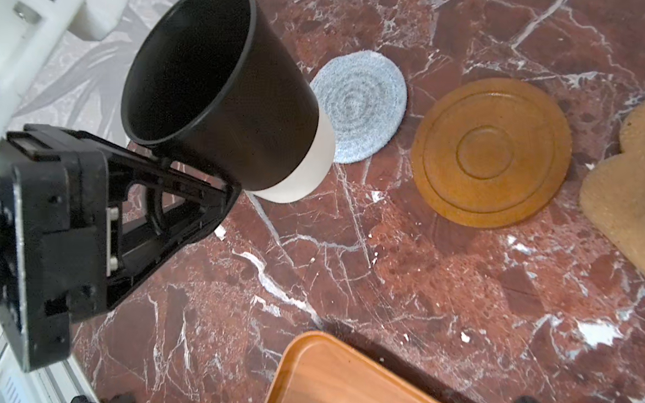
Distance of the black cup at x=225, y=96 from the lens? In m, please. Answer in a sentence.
It's roughly 0.156 m from the lens.

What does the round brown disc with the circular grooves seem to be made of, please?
It seems to be wood.

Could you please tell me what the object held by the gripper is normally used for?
It is normally used for holding a drink.

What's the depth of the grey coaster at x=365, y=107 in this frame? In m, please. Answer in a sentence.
I'd say 0.343 m.

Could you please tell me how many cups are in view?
Just one cup.

